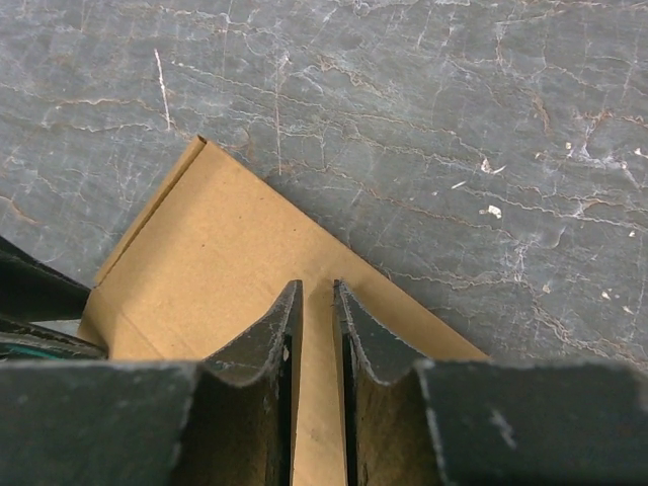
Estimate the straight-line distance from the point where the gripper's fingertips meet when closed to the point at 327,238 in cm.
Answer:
2.8

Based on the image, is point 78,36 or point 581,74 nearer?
point 581,74

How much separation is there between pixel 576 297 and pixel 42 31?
0.42m

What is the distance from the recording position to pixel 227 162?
186 millimetres

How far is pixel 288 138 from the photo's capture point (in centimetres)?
24.3

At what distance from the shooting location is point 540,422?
3.1 centimetres

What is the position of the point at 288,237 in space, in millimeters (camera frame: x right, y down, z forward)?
(-15, -3, 172)

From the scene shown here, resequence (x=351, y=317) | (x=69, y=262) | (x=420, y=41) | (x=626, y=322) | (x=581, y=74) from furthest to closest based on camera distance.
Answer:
(x=69, y=262), (x=420, y=41), (x=581, y=74), (x=626, y=322), (x=351, y=317)

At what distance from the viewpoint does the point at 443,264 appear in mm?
206

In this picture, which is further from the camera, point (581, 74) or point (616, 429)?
point (581, 74)

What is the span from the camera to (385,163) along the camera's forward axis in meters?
0.23

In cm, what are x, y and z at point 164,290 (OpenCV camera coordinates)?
(-7.2, 2.1, 18.0)

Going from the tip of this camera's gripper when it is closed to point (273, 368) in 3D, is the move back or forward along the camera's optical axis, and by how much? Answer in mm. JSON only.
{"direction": "back", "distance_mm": 73}

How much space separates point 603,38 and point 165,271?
0.26 meters

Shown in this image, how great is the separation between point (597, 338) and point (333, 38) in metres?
0.22

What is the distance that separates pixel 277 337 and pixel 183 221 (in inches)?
4.33

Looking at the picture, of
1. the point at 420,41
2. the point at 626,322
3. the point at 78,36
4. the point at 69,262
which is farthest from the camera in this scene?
the point at 78,36

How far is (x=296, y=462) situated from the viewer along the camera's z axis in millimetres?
151

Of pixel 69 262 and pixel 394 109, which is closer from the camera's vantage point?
pixel 394 109

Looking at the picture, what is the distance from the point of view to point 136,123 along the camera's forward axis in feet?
0.90

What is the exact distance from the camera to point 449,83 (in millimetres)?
227

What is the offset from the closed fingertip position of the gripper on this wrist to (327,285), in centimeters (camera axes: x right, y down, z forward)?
(0.4, -0.1, 1.4)

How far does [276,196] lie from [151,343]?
0.09 metres

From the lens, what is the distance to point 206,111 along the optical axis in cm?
26.1

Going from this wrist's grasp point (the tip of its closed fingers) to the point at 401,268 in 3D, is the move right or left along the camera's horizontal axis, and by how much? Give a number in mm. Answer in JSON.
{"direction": "right", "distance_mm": 44}

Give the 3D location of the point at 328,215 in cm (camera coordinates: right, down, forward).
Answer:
(0.4, -1.6, 22.7)

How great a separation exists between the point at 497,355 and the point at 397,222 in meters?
0.08
